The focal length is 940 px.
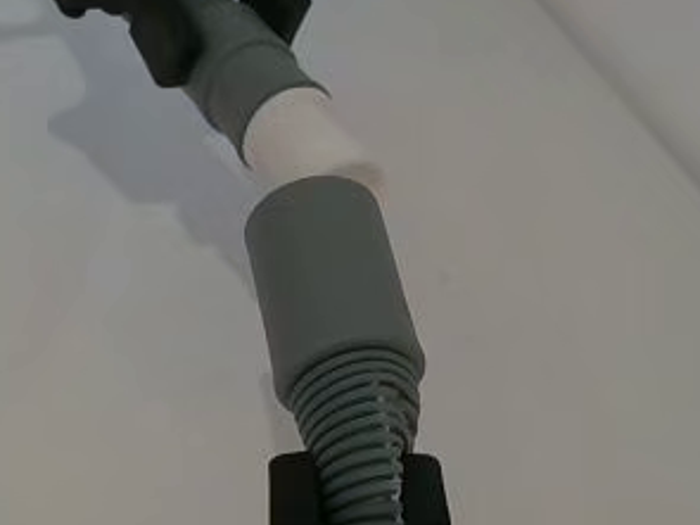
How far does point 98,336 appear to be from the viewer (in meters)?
0.302

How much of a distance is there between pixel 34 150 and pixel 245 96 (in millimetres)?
175

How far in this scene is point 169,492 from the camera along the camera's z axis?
263 millimetres

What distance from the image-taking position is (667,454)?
0.353m

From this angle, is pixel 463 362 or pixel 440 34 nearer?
pixel 463 362

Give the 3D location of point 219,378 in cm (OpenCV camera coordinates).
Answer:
(-4.3, 3.8, 30.0)

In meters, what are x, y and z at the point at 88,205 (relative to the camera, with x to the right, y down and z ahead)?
(-0.097, -0.021, 0.347)

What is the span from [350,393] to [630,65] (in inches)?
20.55

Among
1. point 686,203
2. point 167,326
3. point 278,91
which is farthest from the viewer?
point 686,203

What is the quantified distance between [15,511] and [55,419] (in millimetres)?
35

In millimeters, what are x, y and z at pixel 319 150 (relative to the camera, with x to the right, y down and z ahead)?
(-7, -24, 205)

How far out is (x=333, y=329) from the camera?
0.171 meters

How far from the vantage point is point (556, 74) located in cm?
58.4

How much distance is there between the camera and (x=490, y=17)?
2.058ft

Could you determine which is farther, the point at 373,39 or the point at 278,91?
the point at 373,39

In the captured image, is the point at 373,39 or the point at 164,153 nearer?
the point at 164,153

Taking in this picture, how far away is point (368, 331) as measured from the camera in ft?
0.562

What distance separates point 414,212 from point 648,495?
0.170 m

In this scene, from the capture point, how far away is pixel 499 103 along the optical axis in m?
0.543

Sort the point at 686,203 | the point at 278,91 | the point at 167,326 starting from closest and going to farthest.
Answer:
the point at 278,91 < the point at 167,326 < the point at 686,203

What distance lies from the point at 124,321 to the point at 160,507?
74mm

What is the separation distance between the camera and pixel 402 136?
491 millimetres

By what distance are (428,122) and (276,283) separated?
0.343 meters
